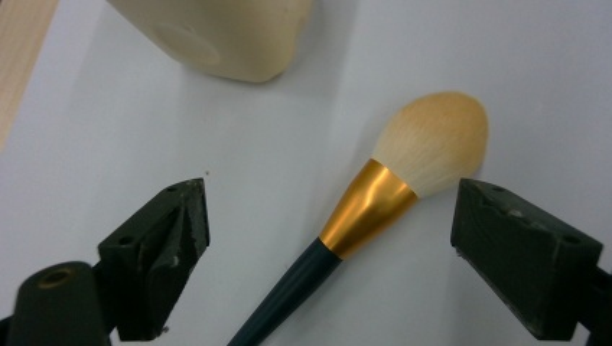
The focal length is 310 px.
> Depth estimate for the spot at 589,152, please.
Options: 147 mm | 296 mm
147 mm
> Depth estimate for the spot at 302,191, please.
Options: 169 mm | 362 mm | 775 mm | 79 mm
169 mm
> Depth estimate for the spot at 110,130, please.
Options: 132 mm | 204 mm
204 mm
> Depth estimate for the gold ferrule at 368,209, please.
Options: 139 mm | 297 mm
139 mm
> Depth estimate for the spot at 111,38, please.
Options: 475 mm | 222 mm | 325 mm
222 mm
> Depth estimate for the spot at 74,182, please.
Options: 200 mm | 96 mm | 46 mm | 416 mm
200 mm
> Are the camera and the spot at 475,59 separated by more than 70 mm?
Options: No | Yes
Yes
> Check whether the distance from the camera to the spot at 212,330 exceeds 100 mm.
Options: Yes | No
Yes
